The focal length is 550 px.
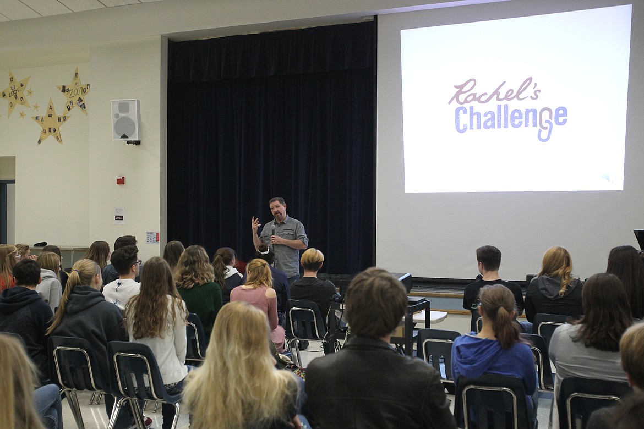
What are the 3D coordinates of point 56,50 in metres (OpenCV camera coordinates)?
(-3.66, -2.26, 7.61)

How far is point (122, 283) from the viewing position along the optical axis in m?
3.41

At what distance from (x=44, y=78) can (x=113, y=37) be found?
1.90 m

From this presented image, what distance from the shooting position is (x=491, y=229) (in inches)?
230

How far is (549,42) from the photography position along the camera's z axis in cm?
551

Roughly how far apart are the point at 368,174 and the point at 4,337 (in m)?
5.57

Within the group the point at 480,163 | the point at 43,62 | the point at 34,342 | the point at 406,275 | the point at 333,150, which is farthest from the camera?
the point at 43,62

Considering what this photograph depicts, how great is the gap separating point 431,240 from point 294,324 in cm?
249

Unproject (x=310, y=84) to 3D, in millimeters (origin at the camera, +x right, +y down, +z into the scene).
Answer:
(-143, -1643, 7004)

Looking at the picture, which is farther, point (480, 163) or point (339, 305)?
point (480, 163)

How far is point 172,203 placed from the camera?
7586 mm

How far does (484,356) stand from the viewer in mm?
2307

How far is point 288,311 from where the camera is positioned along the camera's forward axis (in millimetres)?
4082

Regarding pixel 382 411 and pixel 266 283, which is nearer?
pixel 382 411

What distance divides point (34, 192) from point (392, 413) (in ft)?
27.4

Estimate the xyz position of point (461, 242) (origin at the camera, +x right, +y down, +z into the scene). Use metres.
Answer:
(1.51, 0.30, 5.98)

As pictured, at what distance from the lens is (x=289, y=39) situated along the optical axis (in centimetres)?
682

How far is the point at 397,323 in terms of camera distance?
159 cm

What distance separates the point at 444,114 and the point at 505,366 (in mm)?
4048

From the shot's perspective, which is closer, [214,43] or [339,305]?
[339,305]

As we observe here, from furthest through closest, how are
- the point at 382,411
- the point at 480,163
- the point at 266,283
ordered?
the point at 480,163
the point at 266,283
the point at 382,411

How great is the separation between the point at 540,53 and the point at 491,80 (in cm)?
52

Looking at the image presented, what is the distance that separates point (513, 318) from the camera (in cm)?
235
